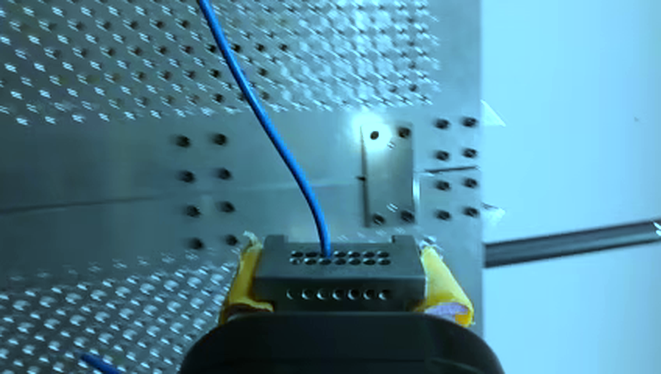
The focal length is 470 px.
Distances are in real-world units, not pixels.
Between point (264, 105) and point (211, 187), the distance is 3.4 inches.
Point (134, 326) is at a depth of 16.5 inches.
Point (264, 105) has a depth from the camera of 16.2 inches.
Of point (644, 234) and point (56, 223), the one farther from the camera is point (644, 234).
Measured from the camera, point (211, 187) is 16.2 inches away.
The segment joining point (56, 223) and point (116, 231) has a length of 1.8 inches.
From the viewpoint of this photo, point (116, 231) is 15.7 inches away.
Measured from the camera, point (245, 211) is 16.7 inches away.
